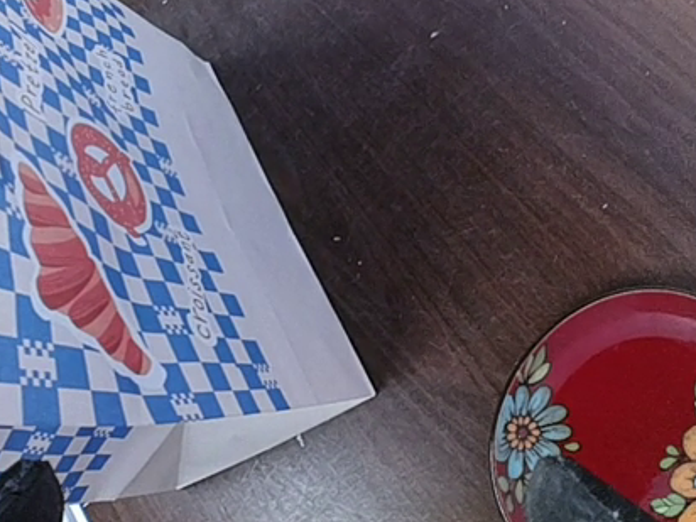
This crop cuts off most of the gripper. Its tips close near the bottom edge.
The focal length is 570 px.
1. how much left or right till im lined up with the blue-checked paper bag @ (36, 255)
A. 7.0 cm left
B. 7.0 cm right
A
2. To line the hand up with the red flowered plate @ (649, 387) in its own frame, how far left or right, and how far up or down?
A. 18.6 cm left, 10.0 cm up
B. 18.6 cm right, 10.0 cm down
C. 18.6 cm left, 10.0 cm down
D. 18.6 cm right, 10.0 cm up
B
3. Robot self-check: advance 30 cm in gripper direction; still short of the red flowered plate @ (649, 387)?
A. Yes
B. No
B
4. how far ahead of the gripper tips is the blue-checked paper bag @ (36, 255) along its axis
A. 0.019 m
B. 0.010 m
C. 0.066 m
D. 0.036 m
C
